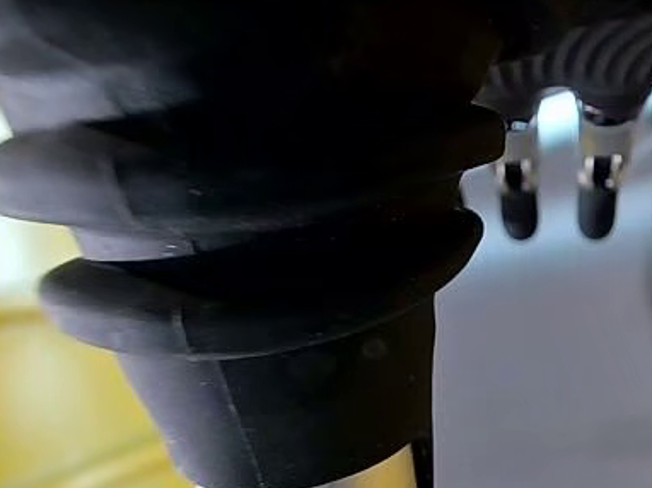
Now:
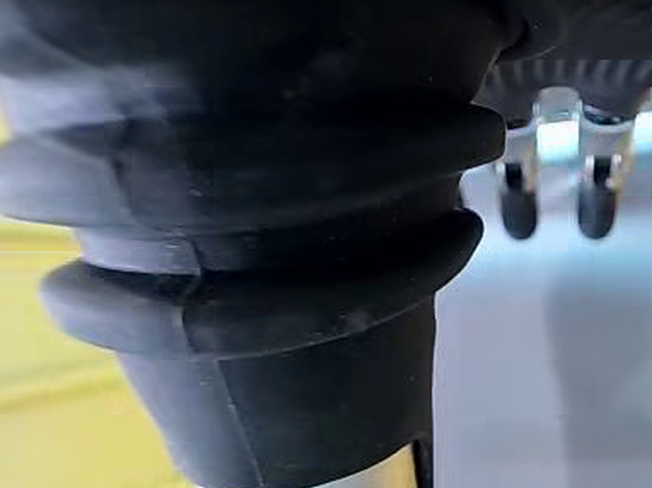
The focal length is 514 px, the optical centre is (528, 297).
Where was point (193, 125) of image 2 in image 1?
on the gripper
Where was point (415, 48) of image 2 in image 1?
on the gripper
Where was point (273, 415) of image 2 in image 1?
on the gripper
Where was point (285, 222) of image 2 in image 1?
on the gripper
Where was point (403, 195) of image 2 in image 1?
on the gripper
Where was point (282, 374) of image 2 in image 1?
on the gripper
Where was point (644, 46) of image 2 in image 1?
on the gripper
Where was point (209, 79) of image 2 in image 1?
on the gripper
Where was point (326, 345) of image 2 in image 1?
on the gripper
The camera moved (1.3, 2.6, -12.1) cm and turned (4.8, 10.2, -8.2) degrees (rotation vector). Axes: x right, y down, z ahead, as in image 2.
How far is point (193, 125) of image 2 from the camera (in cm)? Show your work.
In image 1: it moves with the camera, so can't triangulate
Depth by eye ~ 5.0 cm
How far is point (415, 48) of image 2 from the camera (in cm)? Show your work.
In image 1: it moves with the camera, so can't triangulate
Depth by eye ~ 5.4 cm
